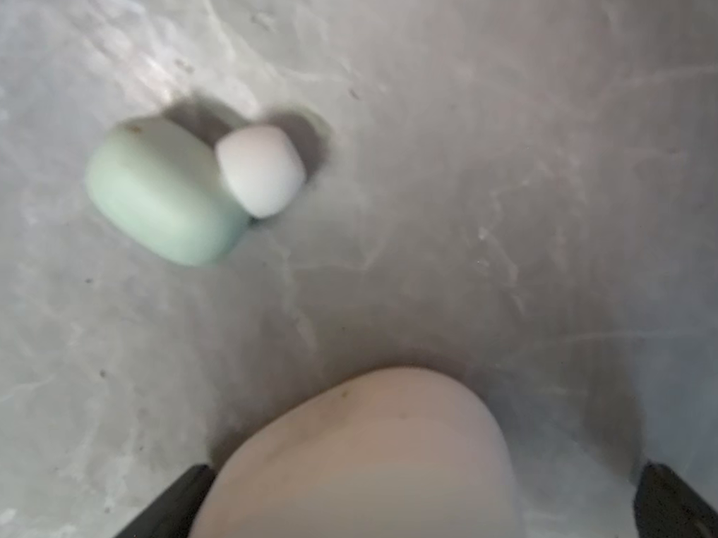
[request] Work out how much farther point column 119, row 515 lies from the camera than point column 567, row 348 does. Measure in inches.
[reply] 1.3 inches
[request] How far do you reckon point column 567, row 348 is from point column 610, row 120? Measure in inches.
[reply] 1.6 inches
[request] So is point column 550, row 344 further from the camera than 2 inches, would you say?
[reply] Yes
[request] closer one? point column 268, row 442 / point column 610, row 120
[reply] Point column 610, row 120
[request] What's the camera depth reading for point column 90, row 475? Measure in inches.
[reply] 4.4 inches
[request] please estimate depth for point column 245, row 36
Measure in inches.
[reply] 2.7 inches
